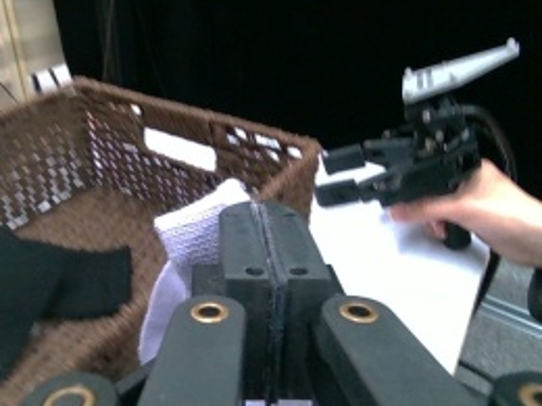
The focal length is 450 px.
basket (x, y) - <111, 111>
farther item, the point at <259, 325> vs the point at <267, 194> - The point at <267, 194>.
the point at <124, 30> distance from viewpoint - 151 centimeters.
